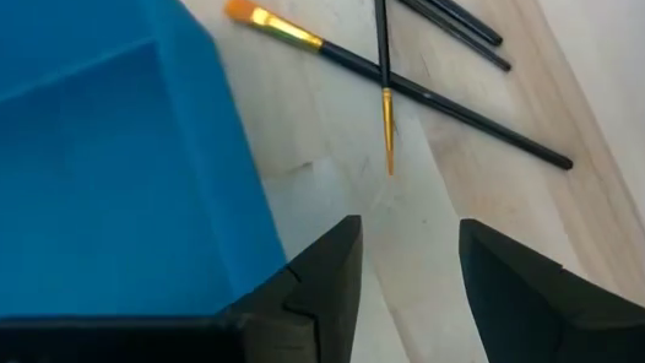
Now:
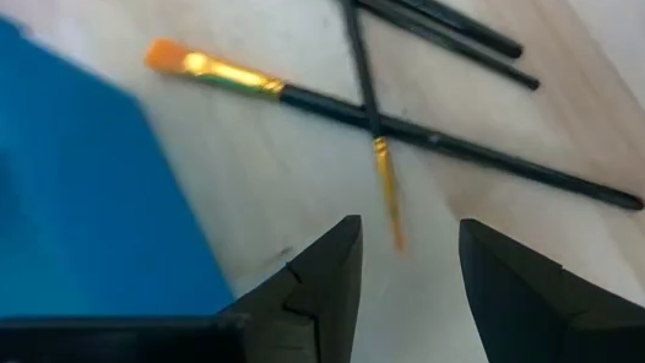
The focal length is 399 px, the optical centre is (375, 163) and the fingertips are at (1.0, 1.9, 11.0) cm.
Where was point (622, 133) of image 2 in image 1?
[566, 111]
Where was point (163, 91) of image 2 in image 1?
[233, 33]
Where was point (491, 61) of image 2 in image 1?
[478, 46]
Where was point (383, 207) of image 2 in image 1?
[383, 141]
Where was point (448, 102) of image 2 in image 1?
[442, 71]
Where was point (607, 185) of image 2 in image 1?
[549, 148]
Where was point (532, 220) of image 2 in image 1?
[492, 168]
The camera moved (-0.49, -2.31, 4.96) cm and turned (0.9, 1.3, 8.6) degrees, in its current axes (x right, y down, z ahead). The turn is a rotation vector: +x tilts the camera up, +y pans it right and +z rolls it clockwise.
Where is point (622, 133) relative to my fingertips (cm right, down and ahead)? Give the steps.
Same point in image 1: (566, 111)
Lens distortion: small
With the camera's turn undone = (566, 111) rotated by (-0.9, -1.3, -8.6) degrees = (545, 91)
Parallax in x = 545 − 622 = -77 px
Pixels from centre = 545 − 375 = 170 px
Depth = (focal length × move right − pixels from centre × move ahead) ÷ parallax = (399 × (-0.49) − 170 × 4.96) ÷ (-77) = (-195.51 − 843.2) ÷ (-77) = -1038.71 ÷ (-77) = 13.5 cm
Right of the camera ≈ 8.5 cm
Down from the camera ≈ -1.1 cm
From the fingertips = (right, down, depth) − fingertips = (8.5, -1.1, 13.5) − (1.0, 1.9, 11.0) = (7.5, -3.0, 2.5) cm
Between the fingers? no
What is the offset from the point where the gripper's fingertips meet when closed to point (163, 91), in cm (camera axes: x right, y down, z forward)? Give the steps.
Same point in image 1: (233, 33)
Lens distortion: small
With the camera's turn undone = (233, 33) rotated by (-0.9, -1.3, -8.6) degrees = (206, 62)
Parallax in x = 206 − 163 = 43 px
Pixels from centre = 206 − 375 = -169 px
Depth = (focal length × move right − pixels from centre × move ahead) ÷ parallax = (399 × (-0.49) − (-169) × 4.96) ÷ 43 = (-195.51 − (-838.24)) ÷ 43 = 642.73 ÷ 43 = 14.9 cm
Right of the camera = (x − centre x) × depth ÷ focal length = (163 − 375) × 14.9 ÷ 399 = -7.9 cm
Down from the camera = (y − centre y) × depth ÷ focal length = (91 − 163) × 14.9 ÷ 399 = -2.7 cm
From the fingertips = (right, down, depth) − fingertips = (-7.9, -2.7, 14.9) − (1.0, 1.9, 11.0) = (-8.9, -4.6, 3.9) cm
Between the fingers? no
